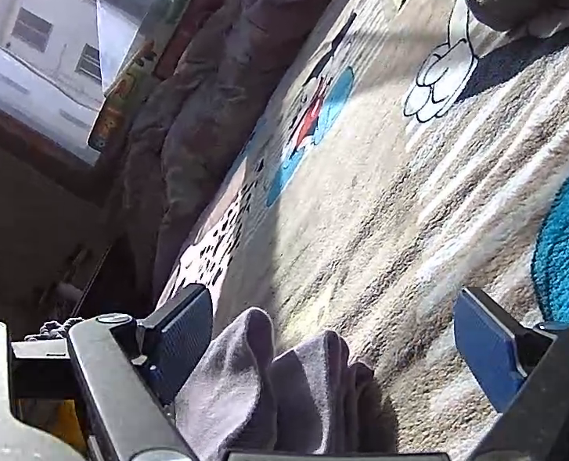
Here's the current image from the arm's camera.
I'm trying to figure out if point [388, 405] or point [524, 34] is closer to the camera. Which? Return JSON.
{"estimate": "point [388, 405]"}
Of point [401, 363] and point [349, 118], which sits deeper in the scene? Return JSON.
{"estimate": "point [349, 118]"}
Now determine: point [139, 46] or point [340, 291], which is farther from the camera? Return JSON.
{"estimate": "point [139, 46]"}
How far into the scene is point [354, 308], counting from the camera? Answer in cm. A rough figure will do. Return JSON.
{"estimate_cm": 29}
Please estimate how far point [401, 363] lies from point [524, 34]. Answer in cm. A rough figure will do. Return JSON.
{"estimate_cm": 16}
